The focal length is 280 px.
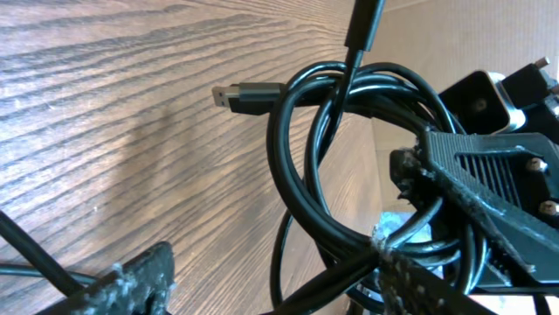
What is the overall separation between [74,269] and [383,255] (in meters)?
0.138

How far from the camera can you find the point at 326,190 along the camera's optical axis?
449 mm

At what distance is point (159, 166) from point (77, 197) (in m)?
0.050

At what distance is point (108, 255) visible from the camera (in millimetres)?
147

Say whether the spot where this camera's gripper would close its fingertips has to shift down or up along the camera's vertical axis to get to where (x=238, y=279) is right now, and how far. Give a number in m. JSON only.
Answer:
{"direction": "down", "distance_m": 0.069}

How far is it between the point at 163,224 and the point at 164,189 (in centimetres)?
2.2

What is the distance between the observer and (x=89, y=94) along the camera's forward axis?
0.471ft

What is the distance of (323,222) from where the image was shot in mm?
101

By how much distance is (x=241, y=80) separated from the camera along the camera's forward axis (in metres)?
0.264

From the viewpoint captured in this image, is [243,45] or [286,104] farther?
[243,45]

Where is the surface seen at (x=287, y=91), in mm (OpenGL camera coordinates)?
(3, 28, -121)

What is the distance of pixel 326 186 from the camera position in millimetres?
450

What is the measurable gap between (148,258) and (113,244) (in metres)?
0.083

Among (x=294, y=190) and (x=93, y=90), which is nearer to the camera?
(x=294, y=190)

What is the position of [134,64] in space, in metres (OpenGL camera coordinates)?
(-0.086, 0.056, -0.168)

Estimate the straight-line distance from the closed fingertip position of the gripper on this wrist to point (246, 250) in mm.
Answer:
167

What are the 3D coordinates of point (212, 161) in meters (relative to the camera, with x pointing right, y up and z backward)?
(-0.053, -0.003, -0.222)

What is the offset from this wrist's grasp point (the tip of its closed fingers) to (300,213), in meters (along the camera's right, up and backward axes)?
(0.008, 0.014, -0.006)

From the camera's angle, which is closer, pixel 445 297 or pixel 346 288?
pixel 445 297

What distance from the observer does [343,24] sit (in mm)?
626

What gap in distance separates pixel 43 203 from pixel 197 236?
0.098 meters

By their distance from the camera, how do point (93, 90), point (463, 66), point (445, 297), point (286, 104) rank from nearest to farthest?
point (445, 297), point (286, 104), point (93, 90), point (463, 66)

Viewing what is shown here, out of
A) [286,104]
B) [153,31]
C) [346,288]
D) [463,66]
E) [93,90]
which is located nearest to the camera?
[346,288]

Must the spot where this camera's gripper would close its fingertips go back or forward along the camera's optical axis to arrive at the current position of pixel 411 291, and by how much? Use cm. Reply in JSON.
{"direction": "back", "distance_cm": 1.7}

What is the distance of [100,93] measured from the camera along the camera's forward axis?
149 mm

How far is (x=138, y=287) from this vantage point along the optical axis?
0.253 feet

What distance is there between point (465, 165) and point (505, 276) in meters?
0.055
